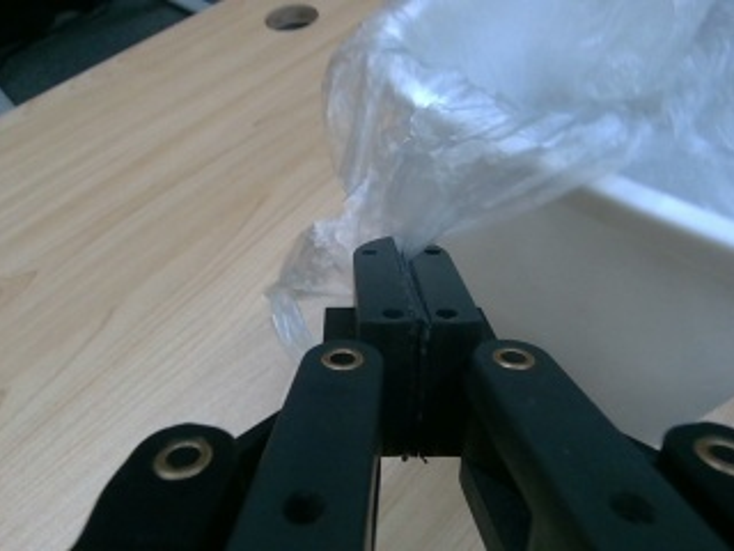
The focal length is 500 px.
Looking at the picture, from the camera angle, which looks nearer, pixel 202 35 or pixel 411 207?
pixel 411 207

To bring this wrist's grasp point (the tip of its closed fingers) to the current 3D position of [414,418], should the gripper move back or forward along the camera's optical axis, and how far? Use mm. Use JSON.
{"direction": "back", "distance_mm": 25}

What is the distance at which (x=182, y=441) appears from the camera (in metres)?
0.061

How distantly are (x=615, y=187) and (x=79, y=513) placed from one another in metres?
0.237

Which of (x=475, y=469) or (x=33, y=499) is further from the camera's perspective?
(x=33, y=499)

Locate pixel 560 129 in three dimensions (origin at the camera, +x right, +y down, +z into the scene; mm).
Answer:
(32, -24, 83)

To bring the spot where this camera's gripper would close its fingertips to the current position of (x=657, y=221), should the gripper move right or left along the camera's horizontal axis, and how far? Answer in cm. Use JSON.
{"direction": "right", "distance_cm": 3.8}

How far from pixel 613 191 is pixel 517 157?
0.053ft

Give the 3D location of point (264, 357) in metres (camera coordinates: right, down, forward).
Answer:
(-0.051, 0.041, 0.247)

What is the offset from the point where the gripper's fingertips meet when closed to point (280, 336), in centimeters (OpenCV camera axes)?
(-4.9, 2.2, 12.6)

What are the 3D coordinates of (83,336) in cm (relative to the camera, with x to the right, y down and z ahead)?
(-15.1, 3.2, 26.1)

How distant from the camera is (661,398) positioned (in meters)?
0.133

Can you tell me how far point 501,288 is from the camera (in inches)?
5.51

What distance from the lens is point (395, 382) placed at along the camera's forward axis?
0.085m

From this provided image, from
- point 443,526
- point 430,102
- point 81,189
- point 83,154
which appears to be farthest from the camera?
point 83,154

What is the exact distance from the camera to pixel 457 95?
0.090 metres

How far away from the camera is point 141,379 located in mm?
244

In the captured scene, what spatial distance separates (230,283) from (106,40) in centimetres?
192.3

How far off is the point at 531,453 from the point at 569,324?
3.07 inches

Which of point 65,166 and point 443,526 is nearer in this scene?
point 443,526

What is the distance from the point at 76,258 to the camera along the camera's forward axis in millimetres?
295

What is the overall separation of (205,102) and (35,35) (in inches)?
76.65

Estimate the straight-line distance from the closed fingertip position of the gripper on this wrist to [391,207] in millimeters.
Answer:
23

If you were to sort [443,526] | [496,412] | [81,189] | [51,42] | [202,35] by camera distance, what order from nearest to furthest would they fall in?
[496,412]
[443,526]
[81,189]
[202,35]
[51,42]

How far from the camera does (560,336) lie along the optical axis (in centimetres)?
13.7

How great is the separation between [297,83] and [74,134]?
17.2cm

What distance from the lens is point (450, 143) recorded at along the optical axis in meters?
0.091
